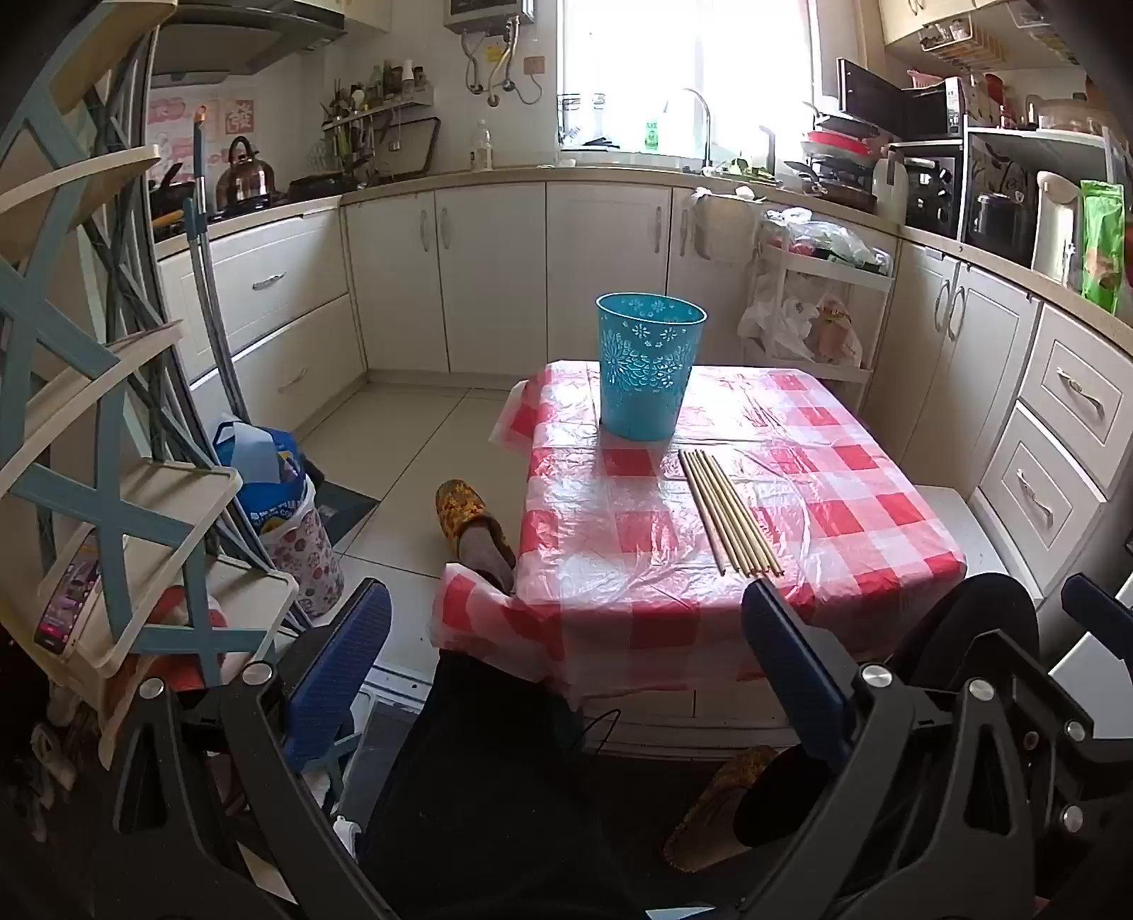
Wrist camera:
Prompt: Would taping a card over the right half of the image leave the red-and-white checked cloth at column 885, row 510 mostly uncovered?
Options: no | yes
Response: no

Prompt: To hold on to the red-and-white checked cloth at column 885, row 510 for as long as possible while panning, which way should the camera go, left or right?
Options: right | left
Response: right

